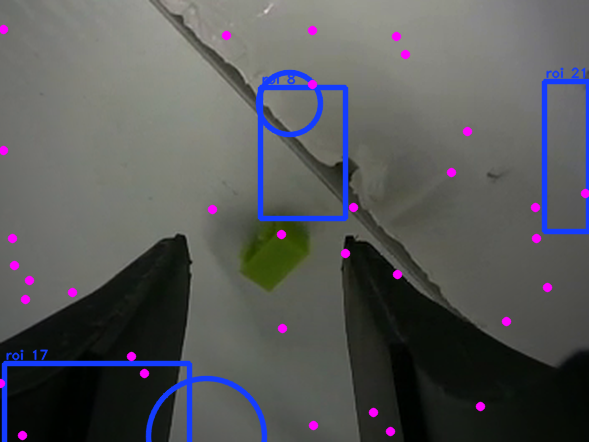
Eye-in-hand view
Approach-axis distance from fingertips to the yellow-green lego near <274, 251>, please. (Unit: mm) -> Approximately 7 millimeters.
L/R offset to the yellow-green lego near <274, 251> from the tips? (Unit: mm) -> 2 millimeters right, more or less.
